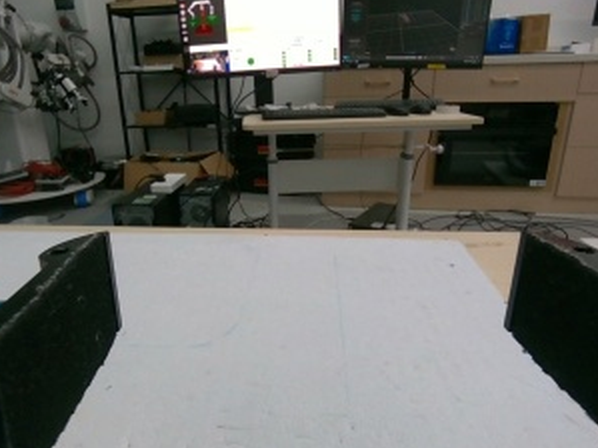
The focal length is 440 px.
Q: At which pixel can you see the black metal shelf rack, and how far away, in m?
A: (121,87), 2.87 meters
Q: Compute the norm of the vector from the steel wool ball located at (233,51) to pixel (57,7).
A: Not in frame
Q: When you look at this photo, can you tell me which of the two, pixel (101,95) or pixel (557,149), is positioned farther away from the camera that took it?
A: Pixel (101,95)
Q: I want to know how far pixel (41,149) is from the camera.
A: Roughly 2.80 meters
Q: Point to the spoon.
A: Not visible
